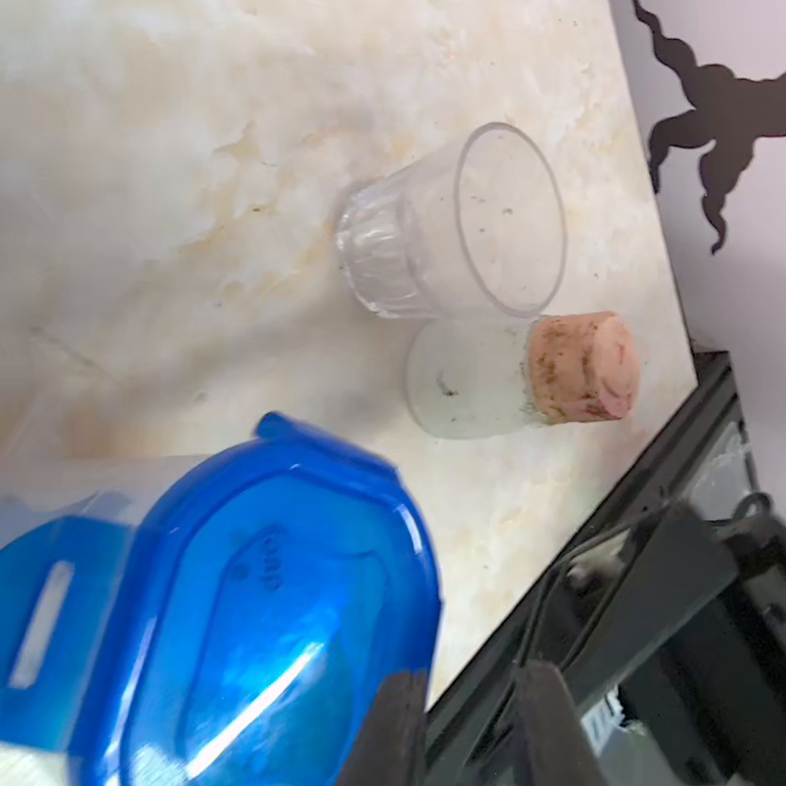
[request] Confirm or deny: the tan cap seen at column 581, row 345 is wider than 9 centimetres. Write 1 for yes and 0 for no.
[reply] 0
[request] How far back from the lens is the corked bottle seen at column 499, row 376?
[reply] 33.7 centimetres
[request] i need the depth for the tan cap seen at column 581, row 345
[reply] 31.3 centimetres
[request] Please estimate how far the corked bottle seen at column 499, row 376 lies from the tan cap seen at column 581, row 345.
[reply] 4.6 centimetres
